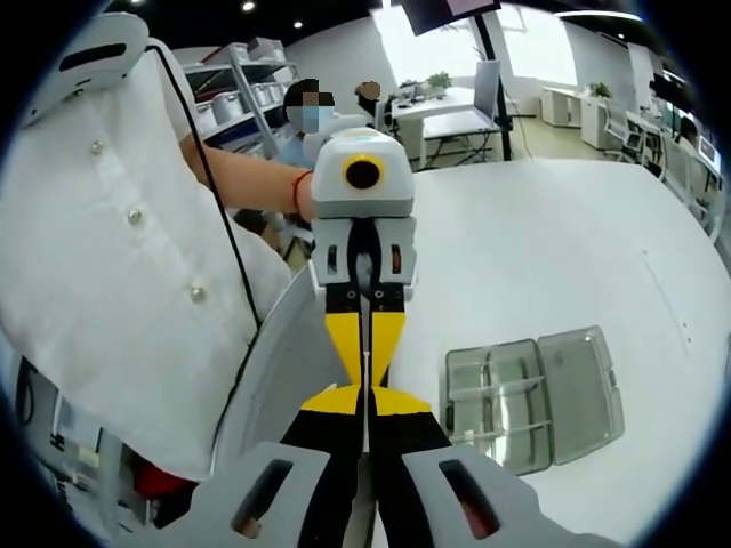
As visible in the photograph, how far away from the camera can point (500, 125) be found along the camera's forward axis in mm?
668

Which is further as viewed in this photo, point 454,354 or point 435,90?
point 435,90

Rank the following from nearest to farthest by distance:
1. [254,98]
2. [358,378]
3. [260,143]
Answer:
[358,378] → [254,98] → [260,143]

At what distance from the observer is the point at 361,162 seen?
141mm

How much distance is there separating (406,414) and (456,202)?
0.56 meters

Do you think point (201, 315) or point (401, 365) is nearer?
point (201, 315)

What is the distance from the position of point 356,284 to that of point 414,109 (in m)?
2.25

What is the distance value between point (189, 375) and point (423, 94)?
3.21 m

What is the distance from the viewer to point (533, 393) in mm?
217

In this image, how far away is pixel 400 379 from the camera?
1.003 ft

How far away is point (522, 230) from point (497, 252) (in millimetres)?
95

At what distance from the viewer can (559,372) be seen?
20.6 centimetres

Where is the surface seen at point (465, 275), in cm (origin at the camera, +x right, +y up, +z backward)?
(16.9, 0.6, -38.9)

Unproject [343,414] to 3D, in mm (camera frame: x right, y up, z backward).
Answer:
(-9, -51, -81)

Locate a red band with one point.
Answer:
(298, 188)

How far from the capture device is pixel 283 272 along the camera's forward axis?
0.31 meters

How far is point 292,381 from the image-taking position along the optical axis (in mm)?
253

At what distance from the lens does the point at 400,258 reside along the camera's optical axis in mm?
171
